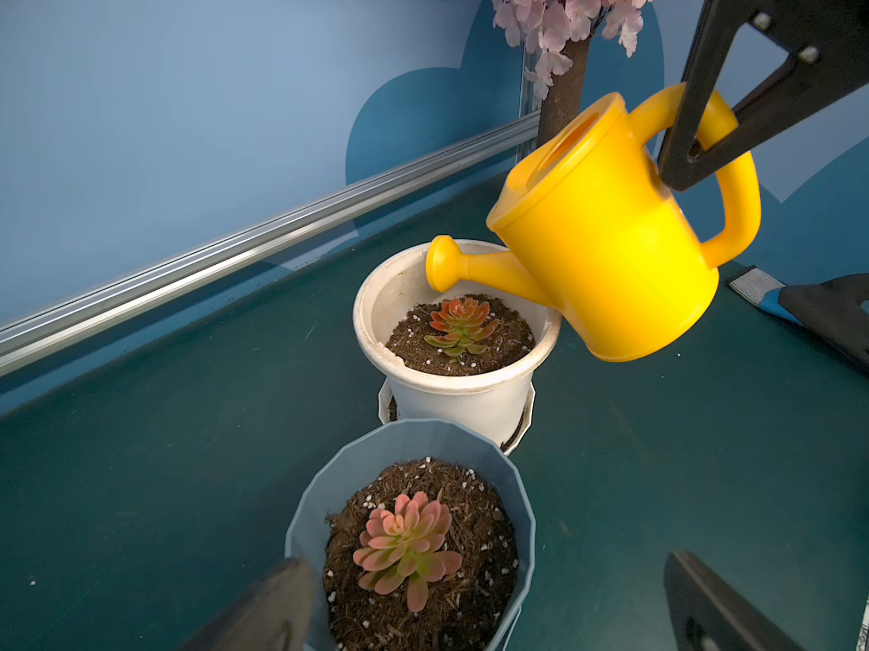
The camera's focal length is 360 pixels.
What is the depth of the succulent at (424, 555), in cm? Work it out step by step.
Real size ≈ 6.1 cm
Edges: (366, 527), (456, 571)
Apparent size = √((456 − 366)² + (571 − 527)²) = 100 px
Depth = focal length × real size ÷ apparent size = 360 × 6.1 ÷ 100 = 22.0 cm
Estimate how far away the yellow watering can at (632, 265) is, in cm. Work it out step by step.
Real size ≈ 13.7 cm
Edges: (531, 154), (689, 328)
Apparent size = √((689 − 531)² + (328 − 154)²) = 235 px
Depth = focal length × real size ÷ apparent size = 360 × 13.7 ÷ 235 = 21.0 cm
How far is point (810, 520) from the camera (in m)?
0.336
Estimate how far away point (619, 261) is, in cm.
19.4
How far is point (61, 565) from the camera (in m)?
0.293
